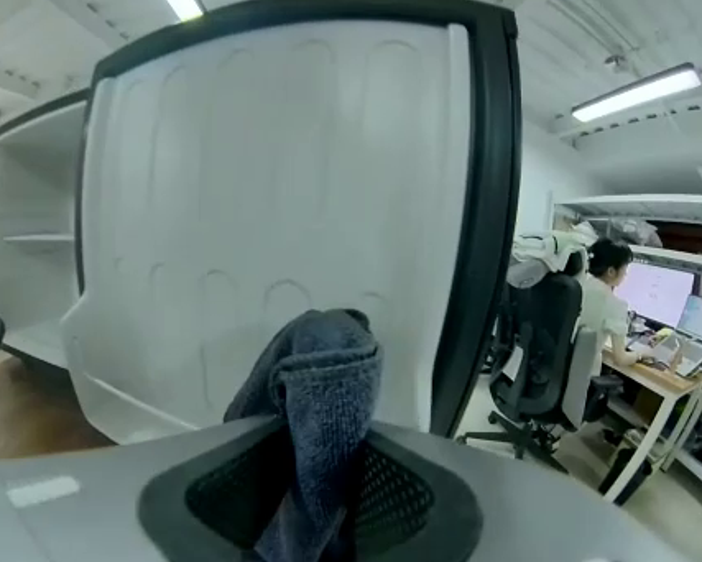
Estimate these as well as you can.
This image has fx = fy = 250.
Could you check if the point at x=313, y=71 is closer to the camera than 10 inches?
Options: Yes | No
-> Yes
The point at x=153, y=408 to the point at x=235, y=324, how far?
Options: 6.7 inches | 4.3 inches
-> 6.7 inches
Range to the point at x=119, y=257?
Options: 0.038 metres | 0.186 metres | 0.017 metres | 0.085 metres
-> 0.186 metres
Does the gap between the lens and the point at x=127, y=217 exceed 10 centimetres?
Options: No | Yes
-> Yes
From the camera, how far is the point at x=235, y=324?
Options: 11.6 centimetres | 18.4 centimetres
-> 18.4 centimetres
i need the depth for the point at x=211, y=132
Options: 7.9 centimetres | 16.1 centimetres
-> 16.1 centimetres
